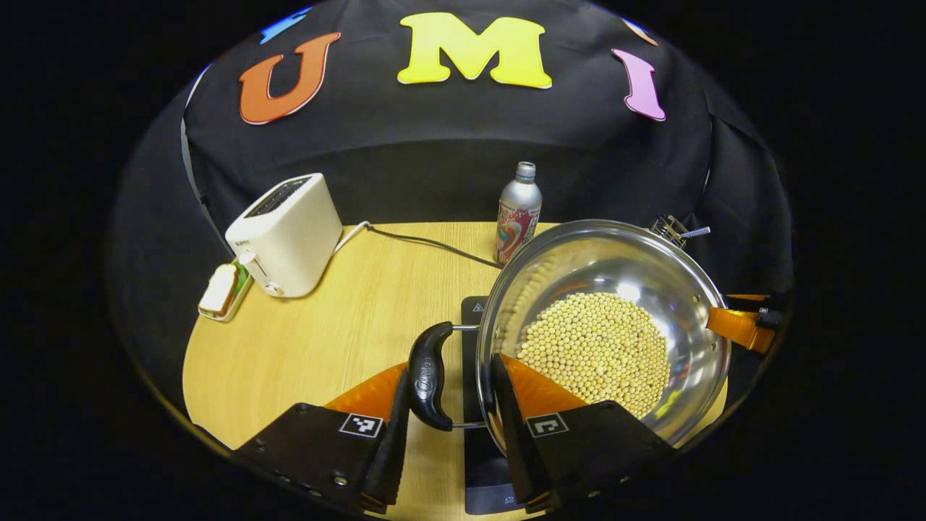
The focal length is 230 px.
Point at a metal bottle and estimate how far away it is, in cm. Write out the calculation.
Pixel: (518, 210)
Edges: (498, 211), (539, 216)
Size in pixels = sqrt((539 - 498)^2 + (216 - 211)^2) = 41 px
Physical size: about 5.8 cm
Distance from the camera = focal length * physical size / size in pixels = 230 * 5.8 / 41 = 32.5 cm
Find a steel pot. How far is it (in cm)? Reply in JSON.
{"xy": [636, 260], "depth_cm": 20.8}
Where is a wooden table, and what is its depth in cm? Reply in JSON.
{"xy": [325, 333], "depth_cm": 27.9}
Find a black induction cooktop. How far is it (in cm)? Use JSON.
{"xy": [472, 315], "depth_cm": 28.9}
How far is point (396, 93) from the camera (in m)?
0.352
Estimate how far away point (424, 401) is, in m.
0.107
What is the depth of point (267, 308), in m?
0.296
